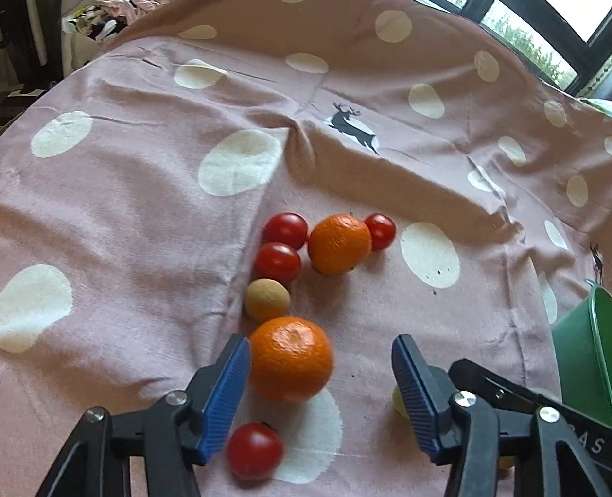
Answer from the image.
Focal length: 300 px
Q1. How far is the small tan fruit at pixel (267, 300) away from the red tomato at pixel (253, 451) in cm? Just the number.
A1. 7.9

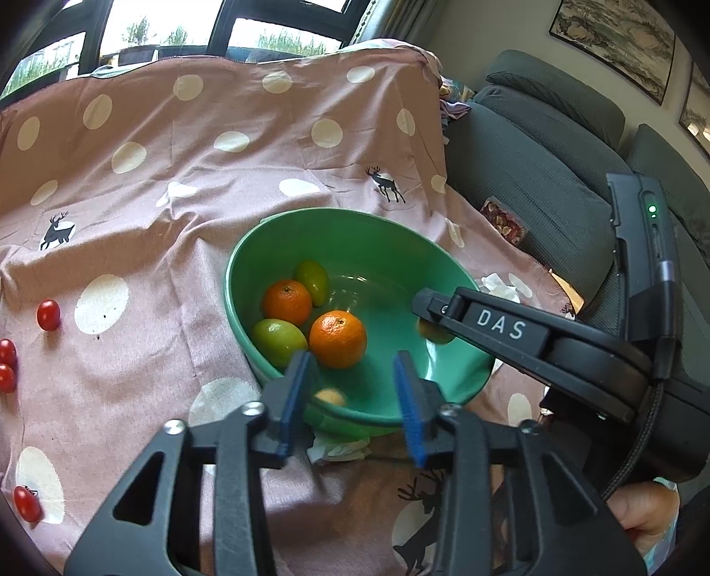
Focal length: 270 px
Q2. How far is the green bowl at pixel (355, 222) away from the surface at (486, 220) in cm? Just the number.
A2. 43.8

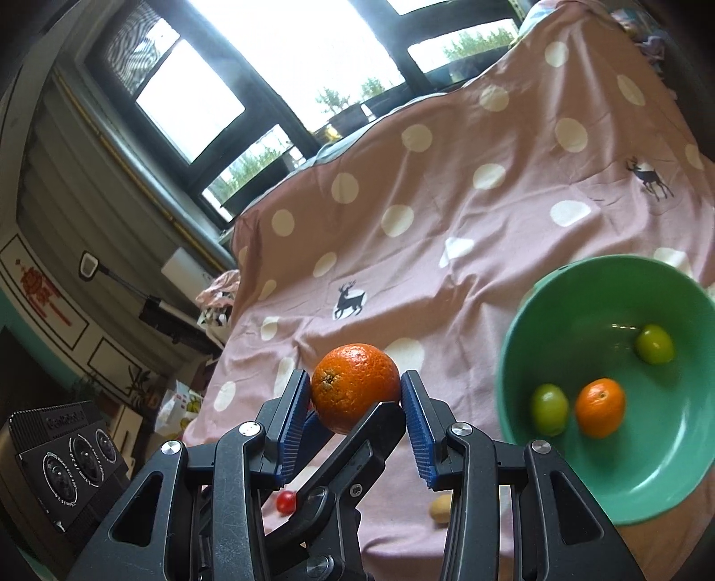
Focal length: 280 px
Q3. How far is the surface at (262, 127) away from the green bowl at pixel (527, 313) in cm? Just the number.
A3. 125.6

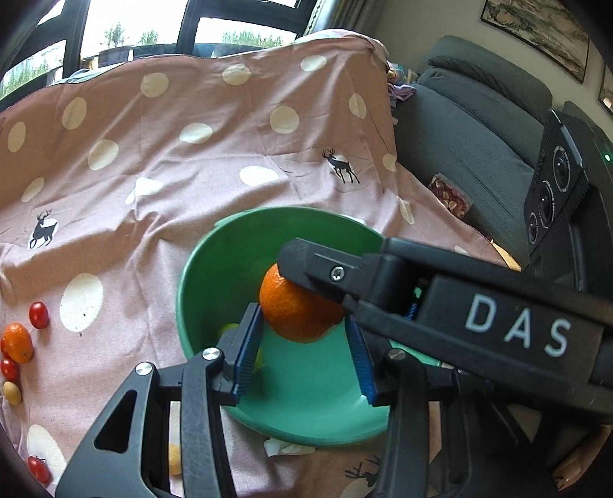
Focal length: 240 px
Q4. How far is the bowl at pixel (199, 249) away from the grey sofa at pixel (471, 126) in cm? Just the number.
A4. 79.6

